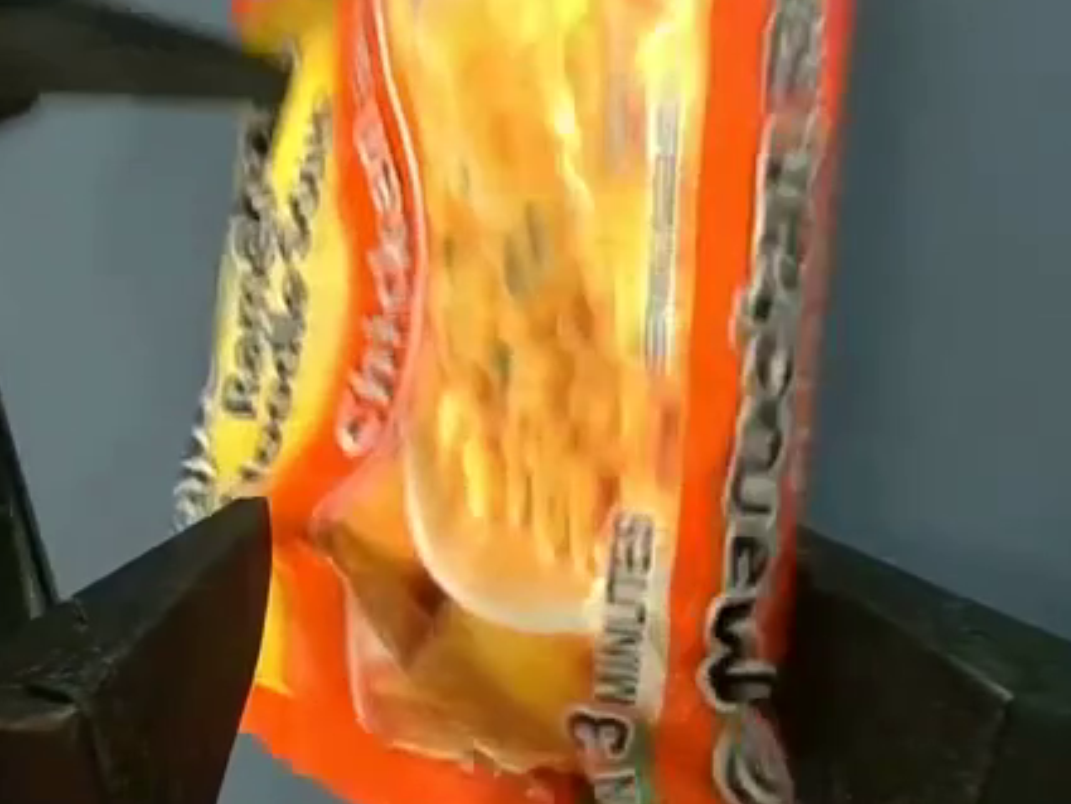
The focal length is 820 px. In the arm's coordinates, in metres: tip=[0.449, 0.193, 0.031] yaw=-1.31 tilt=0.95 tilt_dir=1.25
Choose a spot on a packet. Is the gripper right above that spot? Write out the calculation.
Packet: pixel (560, 407)
Where the gripper would land: (506, 539)
Offset right in the picture ≈ 0.021 m
Offset up in the picture ≈ 0.015 m
Picture right, in the arm's axes = (cos(yaw), sin(yaw)) = (cos(-1.31), sin(-1.31)) = (0.258, -0.966)
Picture up, in the arm's axes = (-sin(yaw), cos(yaw)) = (0.966, 0.258)
Move = offset right · picture right + offset up · picture up = 0.021 · (0.258, -0.966) + 0.015 · (0.966, 0.258) = (0.020, -0.016) m
New position = tip + move = (0.449, 0.193) + (0.020, -0.016) = (0.469, 0.177) m
Length of the move = √(0.020² + (-0.016)²) = 0.026 m
Lined up (within 0.02 m)? 0.026 ≥ 0.02, so no
